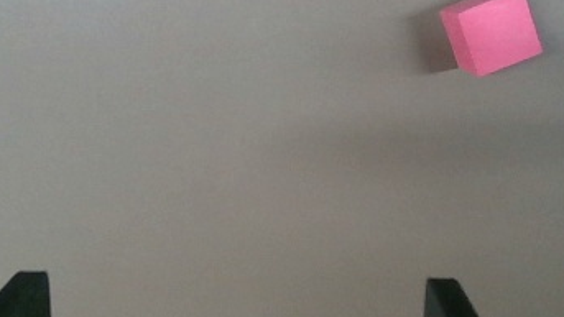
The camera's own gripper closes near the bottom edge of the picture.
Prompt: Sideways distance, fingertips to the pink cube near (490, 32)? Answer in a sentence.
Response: With respect to the gripper tips, the lateral displacement of the pink cube near (490, 32) is 19.2 centimetres to the right.

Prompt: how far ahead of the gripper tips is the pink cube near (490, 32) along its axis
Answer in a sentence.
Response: Along where the gripper points, the separation between its tips and the pink cube near (490, 32) is 38.8 centimetres.

